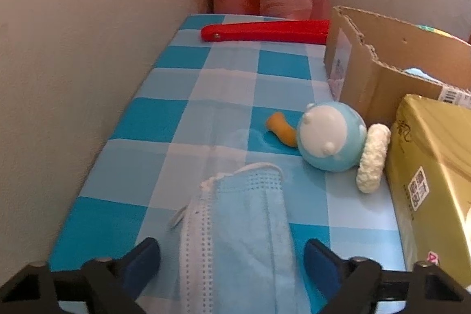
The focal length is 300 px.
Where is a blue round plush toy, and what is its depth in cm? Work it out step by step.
Pixel: (332, 134)
Edges: (322, 169), (339, 102)
Apparent size = sqrt((339 - 322)**2 + (169 - 102)**2) = 69 px
Real size ~ 4.3 cm
Distance from the camera = focal length * real size / apparent size = 300 * 4.3 / 69 = 18.7 cm
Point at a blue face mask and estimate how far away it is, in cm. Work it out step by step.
Pixel: (239, 270)
Edges: (180, 250), (293, 246)
Apparent size = sqrt((293 - 180)**2 + (250 - 246)**2) = 113 px
Real size ~ 5.1 cm
Distance from the camera = focal length * real size / apparent size = 300 * 5.1 / 113 = 13.5 cm
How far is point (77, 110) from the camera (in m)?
0.180
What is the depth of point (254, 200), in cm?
14.2
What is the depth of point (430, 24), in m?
0.899
